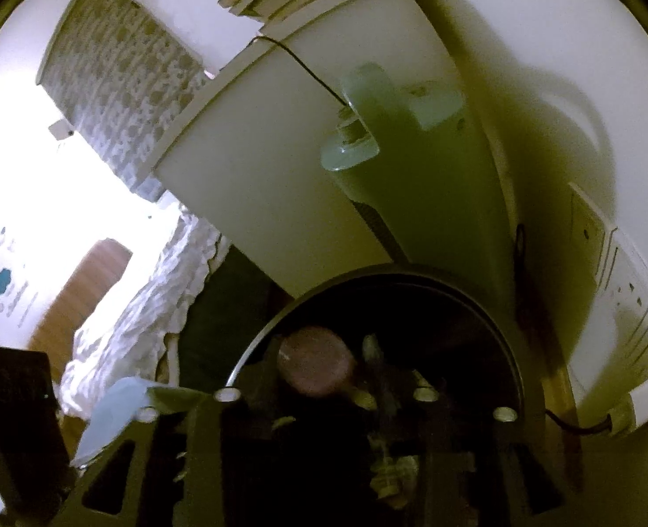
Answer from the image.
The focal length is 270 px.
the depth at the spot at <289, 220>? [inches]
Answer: 20.3 in
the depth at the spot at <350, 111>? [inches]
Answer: 12.8 in
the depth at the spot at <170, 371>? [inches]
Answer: 23.0 in
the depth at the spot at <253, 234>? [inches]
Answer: 21.9 in
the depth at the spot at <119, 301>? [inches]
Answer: 63.7 in
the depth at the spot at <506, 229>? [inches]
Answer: 11.4 in
